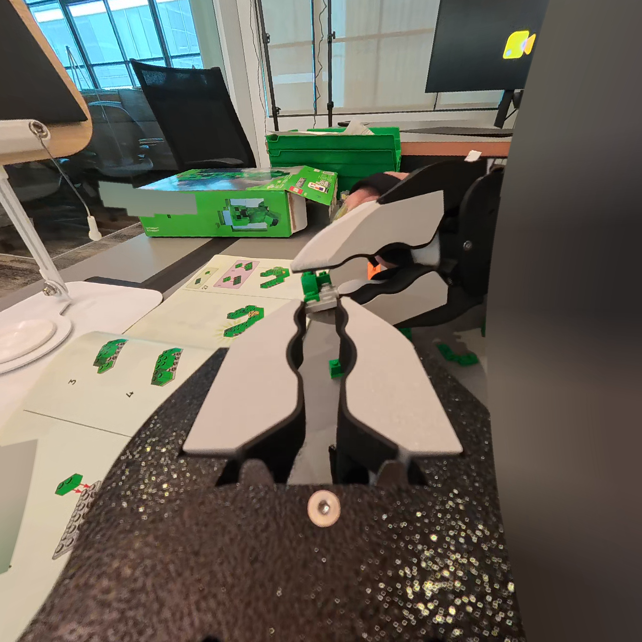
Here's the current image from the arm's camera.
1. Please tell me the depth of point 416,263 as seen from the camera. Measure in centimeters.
18.4 cm
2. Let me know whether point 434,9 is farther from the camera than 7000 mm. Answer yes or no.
no
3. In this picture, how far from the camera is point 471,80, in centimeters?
210.4 cm
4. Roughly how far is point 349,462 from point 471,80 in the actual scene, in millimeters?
2991 mm
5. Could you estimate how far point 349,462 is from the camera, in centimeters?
16.7 cm
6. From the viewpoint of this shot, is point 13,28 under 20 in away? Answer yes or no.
yes
